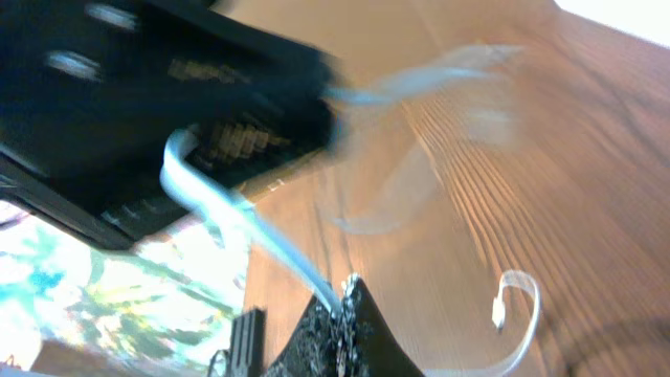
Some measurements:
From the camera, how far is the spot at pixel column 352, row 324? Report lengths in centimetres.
7.3 centimetres
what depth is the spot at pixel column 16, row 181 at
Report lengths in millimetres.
85 millimetres
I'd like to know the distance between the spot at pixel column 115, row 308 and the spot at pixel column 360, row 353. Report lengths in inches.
59.0 inches
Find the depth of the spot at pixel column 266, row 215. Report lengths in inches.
33.1 inches
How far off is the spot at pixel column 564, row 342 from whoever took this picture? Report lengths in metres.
0.331 metres
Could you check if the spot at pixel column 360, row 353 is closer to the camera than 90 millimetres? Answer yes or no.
yes
